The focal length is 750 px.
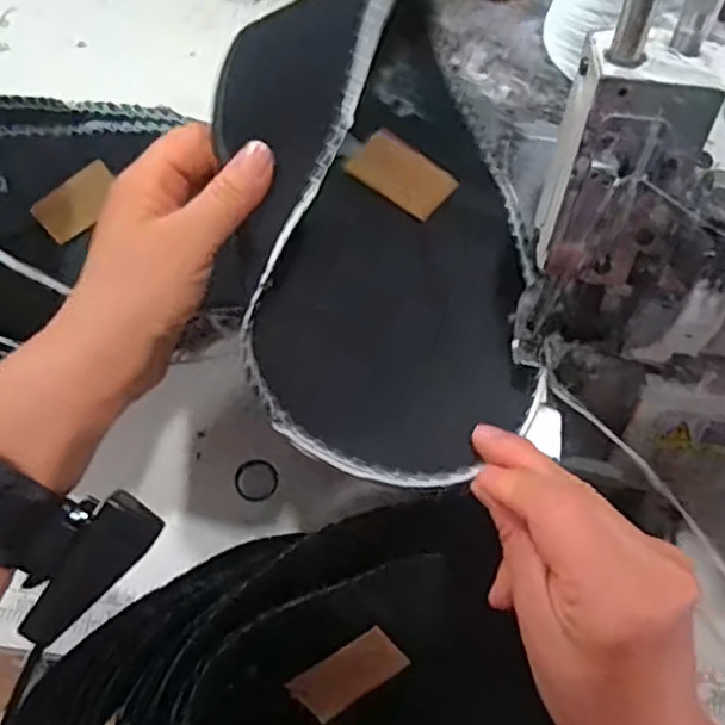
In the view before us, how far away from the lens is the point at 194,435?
0.457 meters

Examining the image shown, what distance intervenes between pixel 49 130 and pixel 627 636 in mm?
443

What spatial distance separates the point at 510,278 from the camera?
37.4cm

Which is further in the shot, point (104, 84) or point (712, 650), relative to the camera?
point (104, 84)

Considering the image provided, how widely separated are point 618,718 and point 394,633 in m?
0.114

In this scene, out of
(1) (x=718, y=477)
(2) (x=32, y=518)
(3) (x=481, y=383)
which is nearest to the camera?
(2) (x=32, y=518)

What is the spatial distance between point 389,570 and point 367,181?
0.646 ft

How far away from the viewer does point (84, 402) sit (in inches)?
12.33

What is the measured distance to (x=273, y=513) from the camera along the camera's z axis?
0.440 meters

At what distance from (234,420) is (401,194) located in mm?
172

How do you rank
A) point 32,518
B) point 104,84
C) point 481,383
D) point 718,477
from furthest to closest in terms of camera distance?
point 104,84, point 718,477, point 481,383, point 32,518

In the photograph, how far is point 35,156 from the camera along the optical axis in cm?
48.2

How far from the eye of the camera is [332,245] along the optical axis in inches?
14.95

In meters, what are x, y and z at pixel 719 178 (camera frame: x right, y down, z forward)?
(0.133, -0.068, 0.282)

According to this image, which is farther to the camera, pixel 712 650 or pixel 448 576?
pixel 712 650

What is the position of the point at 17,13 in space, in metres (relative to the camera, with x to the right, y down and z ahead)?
(-0.276, -0.279, 0.603)

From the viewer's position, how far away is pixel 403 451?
1.103 feet

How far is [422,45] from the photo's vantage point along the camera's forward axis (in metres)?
0.419

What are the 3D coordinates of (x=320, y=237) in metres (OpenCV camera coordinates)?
(-0.021, -0.063, 0.380)

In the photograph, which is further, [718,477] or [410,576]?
[718,477]

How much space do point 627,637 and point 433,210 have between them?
22.3 cm

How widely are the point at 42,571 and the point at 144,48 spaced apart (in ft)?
1.437

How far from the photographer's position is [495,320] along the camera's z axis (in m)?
0.366
